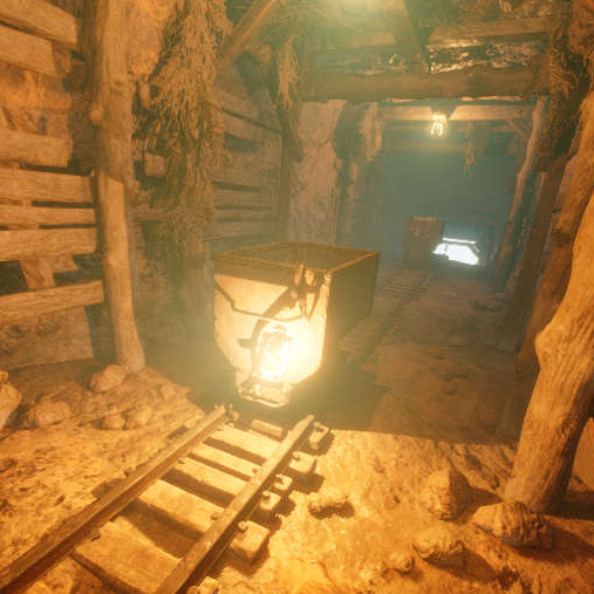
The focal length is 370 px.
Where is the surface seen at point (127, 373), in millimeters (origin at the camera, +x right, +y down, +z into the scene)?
(-1904, 868, 4156)

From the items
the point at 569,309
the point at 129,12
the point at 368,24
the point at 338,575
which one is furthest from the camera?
the point at 368,24

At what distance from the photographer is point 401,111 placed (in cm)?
966

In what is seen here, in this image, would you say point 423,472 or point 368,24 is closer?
point 423,472

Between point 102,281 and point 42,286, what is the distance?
0.58 meters

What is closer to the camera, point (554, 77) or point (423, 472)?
point (423, 472)

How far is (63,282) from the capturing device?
13.7ft

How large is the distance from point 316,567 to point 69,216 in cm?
363

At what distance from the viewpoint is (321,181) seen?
387 inches

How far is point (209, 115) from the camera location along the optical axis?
4530 millimetres

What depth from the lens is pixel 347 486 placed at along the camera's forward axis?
109 inches

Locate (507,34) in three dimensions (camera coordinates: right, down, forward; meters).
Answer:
(2.63, -3.24, 4.94)

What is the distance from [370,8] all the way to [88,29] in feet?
12.4

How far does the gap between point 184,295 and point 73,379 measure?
5.38ft

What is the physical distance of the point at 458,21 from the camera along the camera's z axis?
218 inches

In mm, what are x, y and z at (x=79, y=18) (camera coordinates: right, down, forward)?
(-1994, -2530, 3656)

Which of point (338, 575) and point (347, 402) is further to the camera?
point (347, 402)

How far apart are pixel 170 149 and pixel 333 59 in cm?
443

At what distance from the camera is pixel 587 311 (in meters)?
2.25

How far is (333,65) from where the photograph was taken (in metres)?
7.71

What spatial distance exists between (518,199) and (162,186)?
772 centimetres

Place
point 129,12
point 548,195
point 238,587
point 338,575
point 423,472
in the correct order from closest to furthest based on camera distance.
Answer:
point 238,587 < point 338,575 < point 423,472 < point 129,12 < point 548,195

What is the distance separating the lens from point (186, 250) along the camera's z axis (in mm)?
4834
